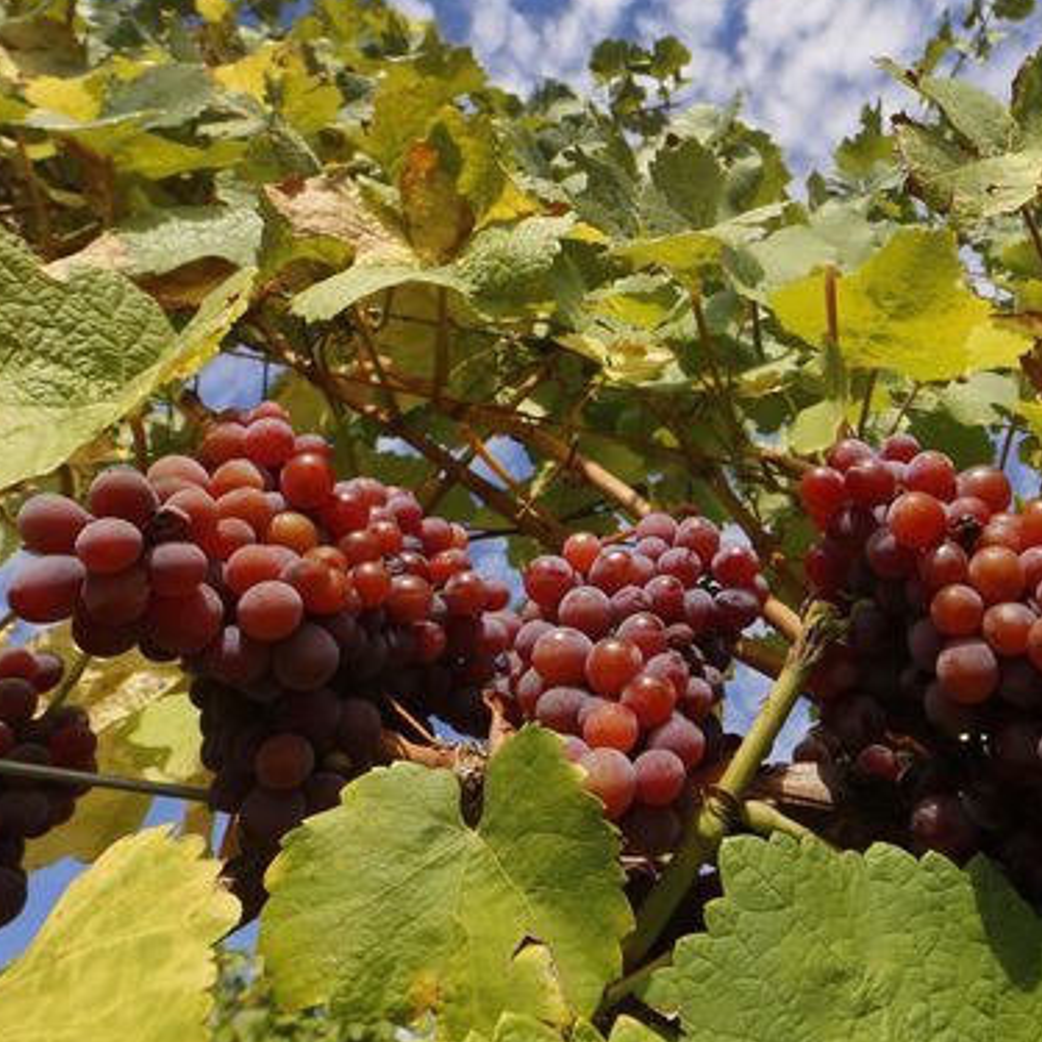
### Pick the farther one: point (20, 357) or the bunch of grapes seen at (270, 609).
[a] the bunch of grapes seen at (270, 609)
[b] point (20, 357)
b

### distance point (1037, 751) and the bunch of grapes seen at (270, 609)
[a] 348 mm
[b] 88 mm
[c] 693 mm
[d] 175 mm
d

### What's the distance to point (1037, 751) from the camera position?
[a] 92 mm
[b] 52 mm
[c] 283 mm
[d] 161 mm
c

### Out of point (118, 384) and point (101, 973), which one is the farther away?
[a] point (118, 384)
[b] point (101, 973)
a

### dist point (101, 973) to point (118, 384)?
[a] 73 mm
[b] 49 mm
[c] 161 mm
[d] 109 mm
c

